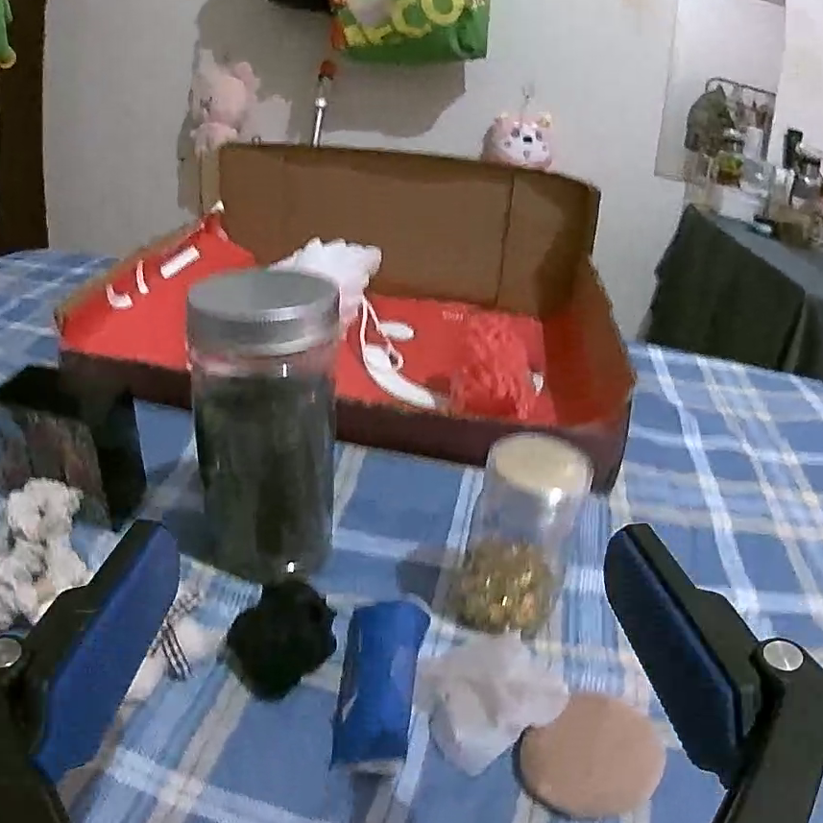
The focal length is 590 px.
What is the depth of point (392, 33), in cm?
110.1
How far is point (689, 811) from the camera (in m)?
0.145
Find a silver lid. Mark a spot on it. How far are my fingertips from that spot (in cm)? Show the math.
Where the fingertips would meet: pixel (392, 531), depth ~ 12.9 cm
Silver lid: pixel (263, 311), depth ~ 19.3 cm
Ahead = object depth - fingertip depth = 19.3 - 12.9 = 6.4 cm
Right of the fingertips ~ -4.2 cm
Down from the fingertips ~ -5.5 cm
Straight-line distance = sqrt(ahead**2 + right**2 + down**2) = sqrt(6.4**2 + (-4.2)**2 + (-5.5)**2) = 9.4 cm
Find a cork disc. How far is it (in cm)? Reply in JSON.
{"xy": [591, 755], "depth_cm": 16.4}
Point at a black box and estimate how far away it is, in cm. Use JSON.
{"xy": [67, 438], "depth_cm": 23.6}
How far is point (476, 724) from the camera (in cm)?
17.8
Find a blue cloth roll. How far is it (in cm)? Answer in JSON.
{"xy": [379, 683], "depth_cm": 18.8}
